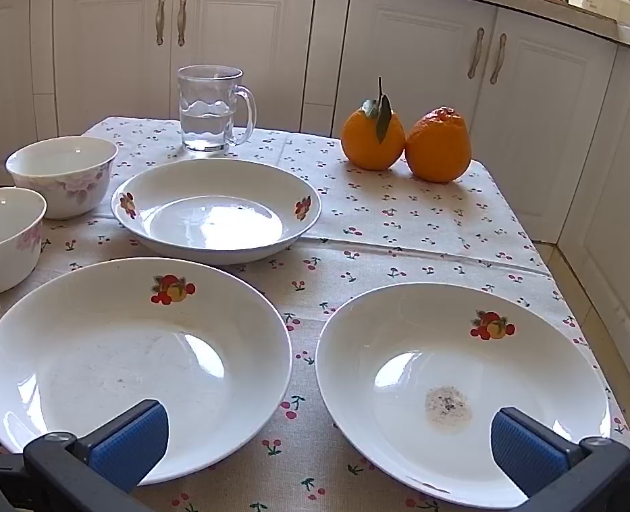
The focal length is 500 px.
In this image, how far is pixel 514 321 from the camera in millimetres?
329

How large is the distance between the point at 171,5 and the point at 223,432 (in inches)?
48.50

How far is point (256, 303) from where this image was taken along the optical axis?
0.31m

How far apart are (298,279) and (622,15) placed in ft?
4.32

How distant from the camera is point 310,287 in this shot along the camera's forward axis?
382 millimetres

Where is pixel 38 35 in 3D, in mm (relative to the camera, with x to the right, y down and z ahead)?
(-797, -648, 1192)

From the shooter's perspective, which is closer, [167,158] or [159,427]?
[159,427]

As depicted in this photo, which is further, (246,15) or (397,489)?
(246,15)

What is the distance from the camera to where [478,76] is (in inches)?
48.12

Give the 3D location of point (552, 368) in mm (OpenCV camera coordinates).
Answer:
(155, 72, 297)

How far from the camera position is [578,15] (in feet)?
3.50

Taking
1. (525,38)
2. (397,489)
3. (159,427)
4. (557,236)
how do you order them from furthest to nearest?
1. (557,236)
2. (525,38)
3. (397,489)
4. (159,427)

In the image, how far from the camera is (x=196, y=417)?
0.849 ft

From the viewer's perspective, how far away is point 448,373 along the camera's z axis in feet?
1.01

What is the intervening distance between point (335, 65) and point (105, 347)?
1.11 meters

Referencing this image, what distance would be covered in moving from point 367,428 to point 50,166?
0.40 metres

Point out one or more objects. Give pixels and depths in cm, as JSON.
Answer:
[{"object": "grey stain", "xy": [449, 407], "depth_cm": 28.1}]

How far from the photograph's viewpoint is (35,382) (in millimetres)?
253
